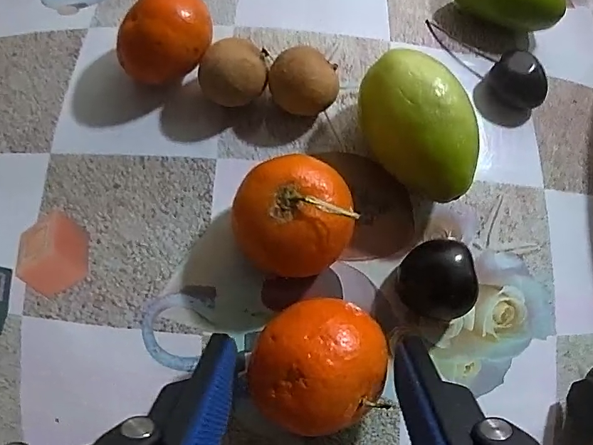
Operator: 110 mm of clearance, enough for the green fruit near (416, 112)?
Robot: Yes.
Operator: Looking at this photo, is the green fruit near (416, 112) or the orange near (317, 363) farther from where the picture was taken?
Robot: The green fruit.
